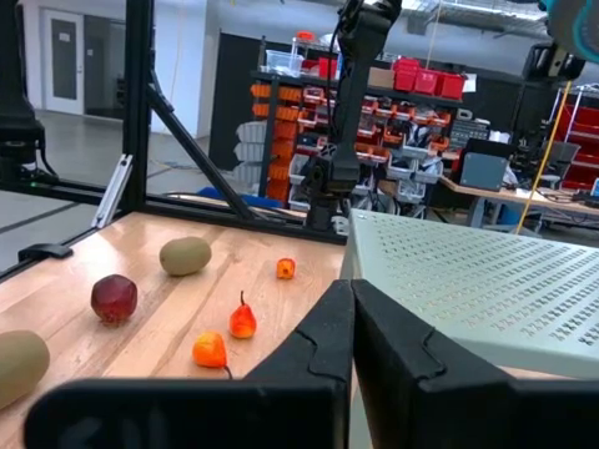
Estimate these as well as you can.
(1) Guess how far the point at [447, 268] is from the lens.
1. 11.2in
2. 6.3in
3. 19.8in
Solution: 1
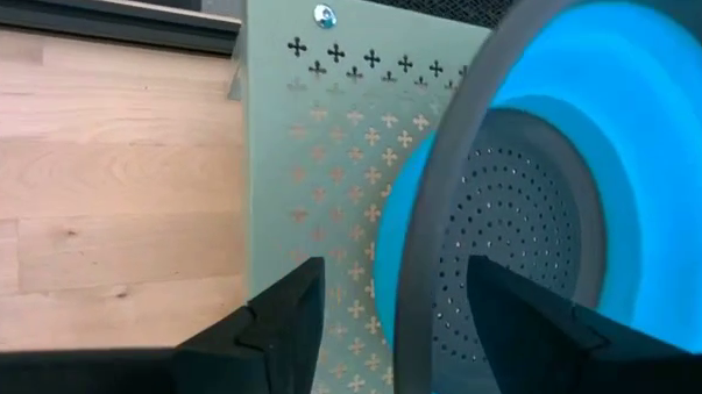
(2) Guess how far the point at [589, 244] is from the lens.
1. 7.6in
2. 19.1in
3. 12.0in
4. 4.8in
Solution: 1
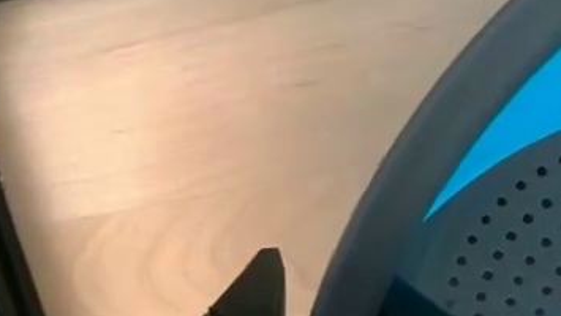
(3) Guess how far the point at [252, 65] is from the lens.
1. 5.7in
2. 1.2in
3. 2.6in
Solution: 1
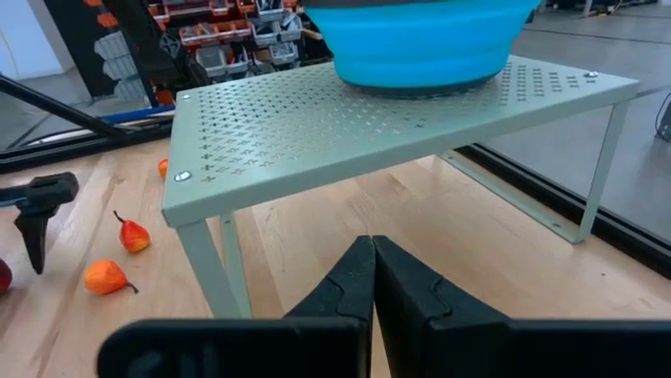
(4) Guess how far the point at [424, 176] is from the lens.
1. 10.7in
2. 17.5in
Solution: 2
